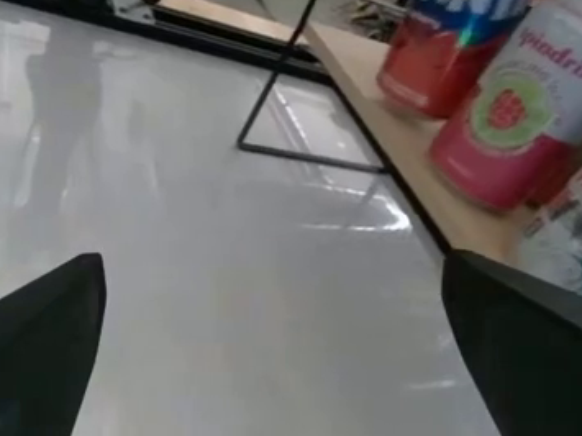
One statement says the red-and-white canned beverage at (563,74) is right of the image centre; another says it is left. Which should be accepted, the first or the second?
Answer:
the first
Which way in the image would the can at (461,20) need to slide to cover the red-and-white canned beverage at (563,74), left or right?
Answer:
right
